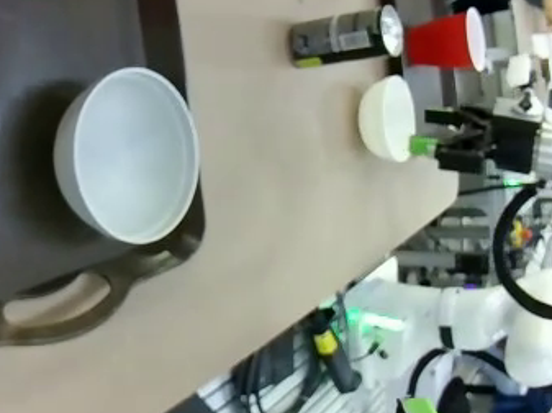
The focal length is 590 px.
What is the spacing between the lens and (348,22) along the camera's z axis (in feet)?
1.98

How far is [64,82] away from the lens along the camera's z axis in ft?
1.28

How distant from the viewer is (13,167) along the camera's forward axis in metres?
0.36

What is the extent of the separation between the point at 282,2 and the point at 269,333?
0.37 m

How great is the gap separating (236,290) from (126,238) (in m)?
0.23

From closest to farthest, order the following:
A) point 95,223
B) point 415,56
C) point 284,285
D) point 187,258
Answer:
point 95,223 < point 187,258 < point 284,285 < point 415,56

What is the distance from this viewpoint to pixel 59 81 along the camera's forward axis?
15.24 inches

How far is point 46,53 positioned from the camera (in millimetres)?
376

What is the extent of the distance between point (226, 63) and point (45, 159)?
9.62 inches

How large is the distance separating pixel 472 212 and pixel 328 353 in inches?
95.01

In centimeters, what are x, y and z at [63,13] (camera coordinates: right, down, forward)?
(-14.8, -13.7, 38.6)

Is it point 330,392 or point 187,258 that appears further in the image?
point 330,392

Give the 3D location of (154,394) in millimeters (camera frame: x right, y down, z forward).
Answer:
(-102, 163, 491)

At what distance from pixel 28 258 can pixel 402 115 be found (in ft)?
2.02

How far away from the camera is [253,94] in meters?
0.61

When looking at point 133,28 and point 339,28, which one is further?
point 339,28

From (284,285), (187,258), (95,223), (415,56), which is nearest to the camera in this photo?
(95,223)

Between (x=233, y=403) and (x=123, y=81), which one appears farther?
(x=233, y=403)

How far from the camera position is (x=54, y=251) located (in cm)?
39.0

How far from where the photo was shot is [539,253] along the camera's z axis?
3.04m

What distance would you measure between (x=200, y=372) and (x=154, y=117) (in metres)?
0.25

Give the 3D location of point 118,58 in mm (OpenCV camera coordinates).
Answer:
(-119, -115, 436)

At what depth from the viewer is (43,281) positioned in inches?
15.01
